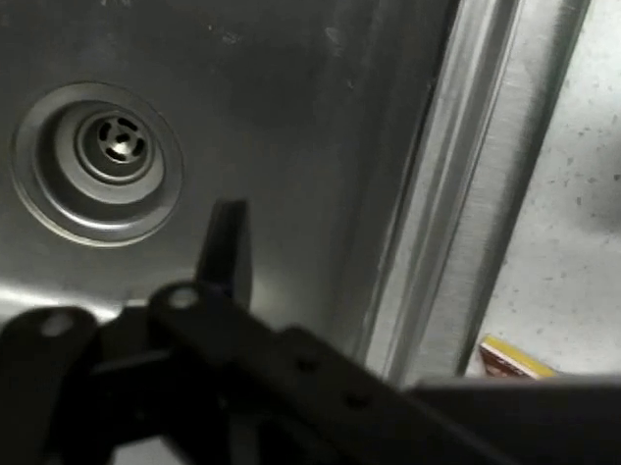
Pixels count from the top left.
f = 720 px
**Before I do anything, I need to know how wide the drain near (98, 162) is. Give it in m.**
0.115

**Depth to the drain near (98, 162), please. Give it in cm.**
51.4

